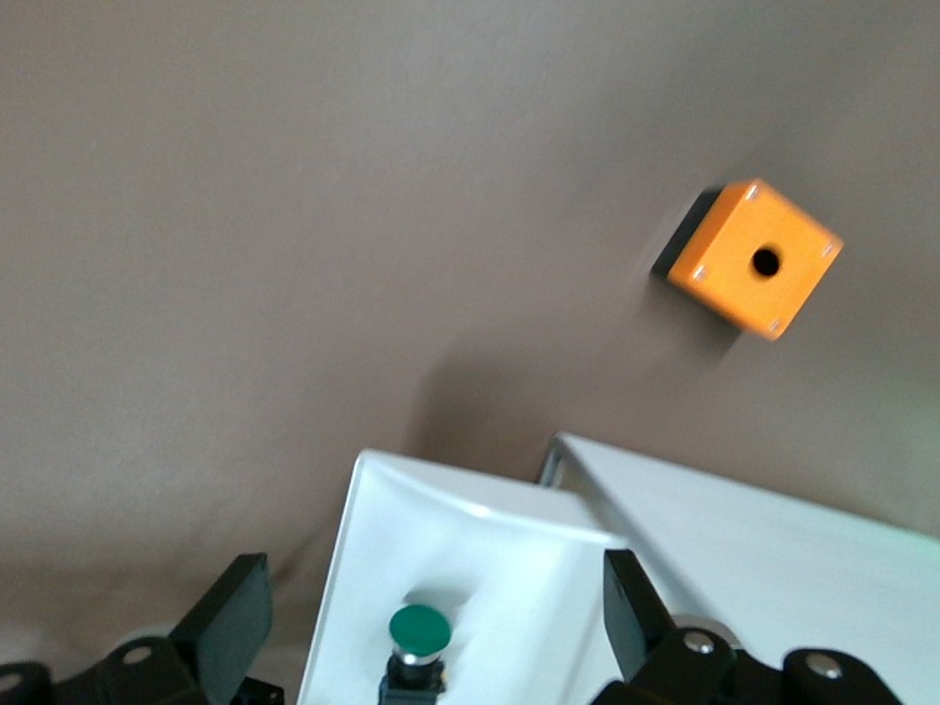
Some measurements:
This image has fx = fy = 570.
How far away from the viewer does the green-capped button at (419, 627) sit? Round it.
approximately 0.34 metres

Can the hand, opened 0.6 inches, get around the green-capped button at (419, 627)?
no

